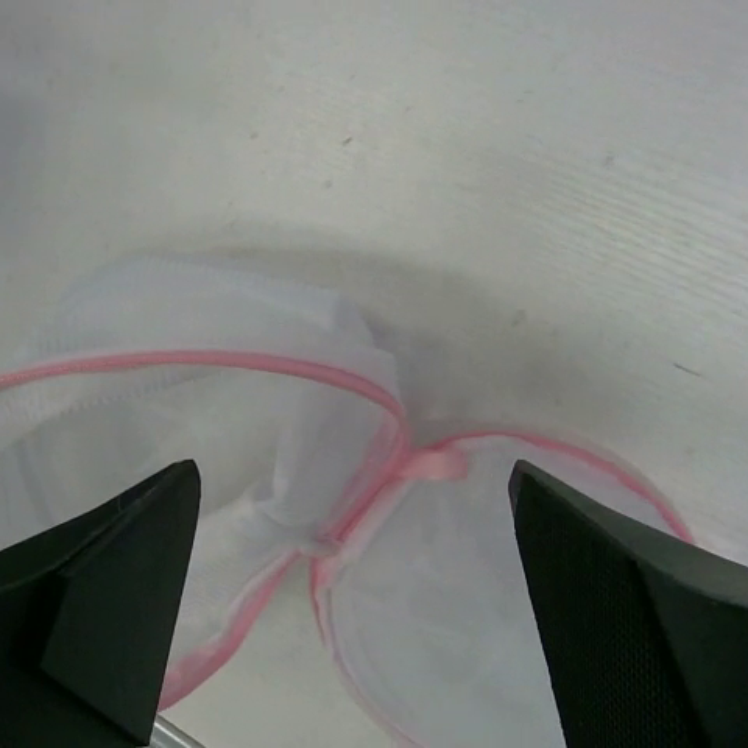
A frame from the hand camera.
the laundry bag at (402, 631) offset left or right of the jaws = 0.9 in right
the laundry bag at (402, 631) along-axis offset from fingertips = 0.3 in
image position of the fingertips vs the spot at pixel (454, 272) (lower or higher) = lower
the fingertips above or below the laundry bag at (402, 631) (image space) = above
